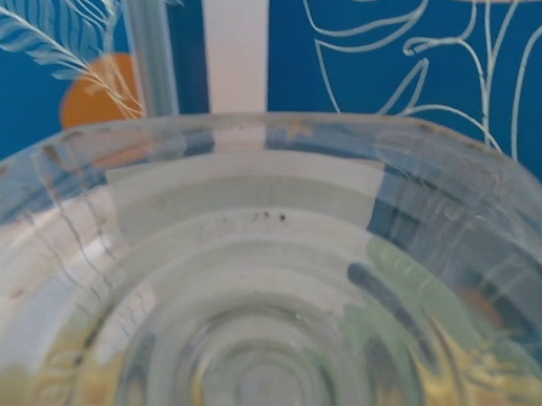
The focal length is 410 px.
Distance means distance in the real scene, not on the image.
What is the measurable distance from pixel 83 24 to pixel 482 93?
44.5 cm

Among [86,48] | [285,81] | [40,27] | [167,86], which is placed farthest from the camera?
[167,86]

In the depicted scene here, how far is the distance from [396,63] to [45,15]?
15.75 inches

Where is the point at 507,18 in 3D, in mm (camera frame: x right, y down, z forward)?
(104, -81, 185)

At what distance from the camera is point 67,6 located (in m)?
0.453

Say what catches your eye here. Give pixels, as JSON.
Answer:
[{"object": "clear bottle", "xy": [261, 377]}]

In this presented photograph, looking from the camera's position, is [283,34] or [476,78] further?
[283,34]

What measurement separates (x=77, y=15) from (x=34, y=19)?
0.046m

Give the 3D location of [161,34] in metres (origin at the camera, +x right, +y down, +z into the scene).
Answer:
(-0.133, -0.205, 0.497)

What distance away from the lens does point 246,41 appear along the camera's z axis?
1.178 feet

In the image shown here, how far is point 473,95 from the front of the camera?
209 millimetres

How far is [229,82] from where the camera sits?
41.0 centimetres

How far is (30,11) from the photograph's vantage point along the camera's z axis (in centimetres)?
43.5

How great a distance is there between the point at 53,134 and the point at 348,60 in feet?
1.339

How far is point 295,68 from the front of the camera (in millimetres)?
316

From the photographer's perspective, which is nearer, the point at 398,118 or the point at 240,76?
the point at 398,118

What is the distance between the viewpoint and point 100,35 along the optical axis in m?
0.488

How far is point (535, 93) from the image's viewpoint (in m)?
0.186
